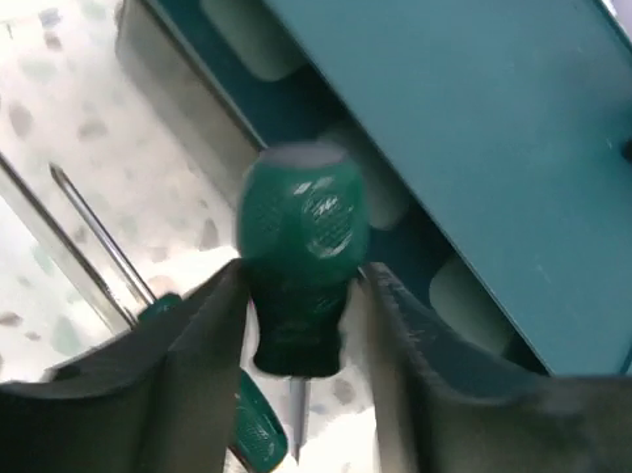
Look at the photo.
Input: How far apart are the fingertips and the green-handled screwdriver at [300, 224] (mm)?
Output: 28 millimetres
